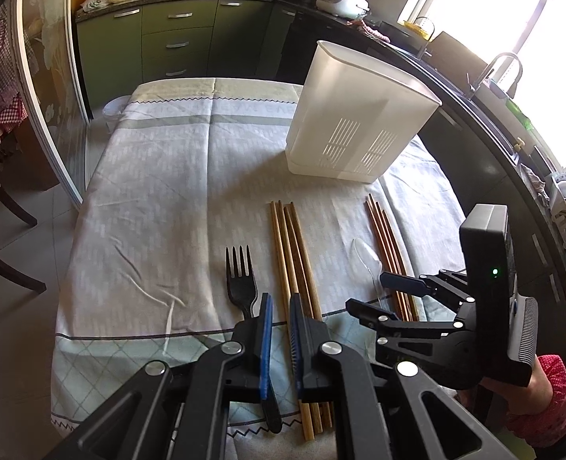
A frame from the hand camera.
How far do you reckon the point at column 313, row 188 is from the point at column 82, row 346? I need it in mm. ~303 millimeters
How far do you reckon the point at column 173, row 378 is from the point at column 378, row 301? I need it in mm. ~227 millimeters
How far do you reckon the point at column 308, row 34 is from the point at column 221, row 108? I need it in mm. ~1217 millimeters
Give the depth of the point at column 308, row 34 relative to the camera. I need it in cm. ~106.8 centimeters
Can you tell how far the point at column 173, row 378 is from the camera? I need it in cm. ~6.4 centimeters
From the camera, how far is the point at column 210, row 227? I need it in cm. ~23.5 centimeters
